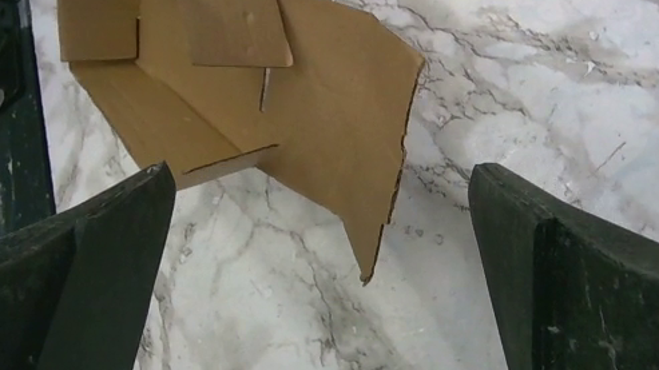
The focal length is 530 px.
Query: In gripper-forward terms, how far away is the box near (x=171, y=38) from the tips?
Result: Around 16.1 centimetres forward.
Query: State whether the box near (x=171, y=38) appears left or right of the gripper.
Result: My answer: left.
